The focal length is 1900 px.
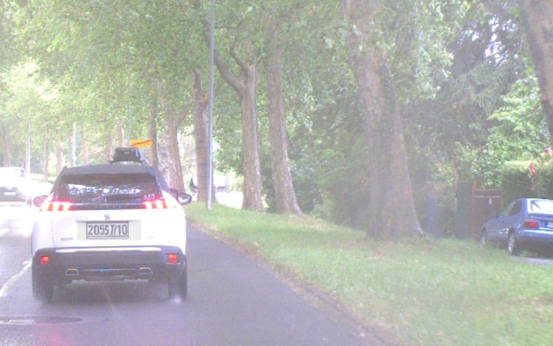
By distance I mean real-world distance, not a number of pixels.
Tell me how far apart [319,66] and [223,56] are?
1062cm

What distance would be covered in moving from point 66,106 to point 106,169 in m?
0.81

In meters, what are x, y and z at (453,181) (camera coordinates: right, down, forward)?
(5.60, 0.26, 60.43)

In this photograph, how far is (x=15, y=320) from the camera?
20485 mm

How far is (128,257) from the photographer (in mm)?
20489

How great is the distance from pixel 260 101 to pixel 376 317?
45.3 metres

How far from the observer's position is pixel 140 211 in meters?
20.5

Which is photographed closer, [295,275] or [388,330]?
[388,330]

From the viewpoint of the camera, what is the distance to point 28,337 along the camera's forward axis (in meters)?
16.9

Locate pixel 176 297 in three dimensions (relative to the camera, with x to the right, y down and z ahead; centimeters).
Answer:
(-110, 136, 2084)

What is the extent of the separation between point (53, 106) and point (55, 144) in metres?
0.43

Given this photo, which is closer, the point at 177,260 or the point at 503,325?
the point at 503,325

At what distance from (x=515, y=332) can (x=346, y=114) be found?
163 feet

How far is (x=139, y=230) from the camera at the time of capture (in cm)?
2051

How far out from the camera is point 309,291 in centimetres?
2308

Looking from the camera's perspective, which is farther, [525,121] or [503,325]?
[525,121]

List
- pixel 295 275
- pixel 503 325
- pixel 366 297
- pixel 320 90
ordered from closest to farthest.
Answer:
pixel 503 325 → pixel 366 297 → pixel 295 275 → pixel 320 90

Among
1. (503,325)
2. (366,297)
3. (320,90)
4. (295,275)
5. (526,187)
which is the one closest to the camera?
(503,325)

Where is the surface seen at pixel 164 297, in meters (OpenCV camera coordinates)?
(-1.22, 1.35, 20.63)

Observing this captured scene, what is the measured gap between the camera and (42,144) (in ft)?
67.3

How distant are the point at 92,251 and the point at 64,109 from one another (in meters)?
1.57

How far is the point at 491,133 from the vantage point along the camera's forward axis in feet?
205

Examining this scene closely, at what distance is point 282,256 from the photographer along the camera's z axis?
3011cm
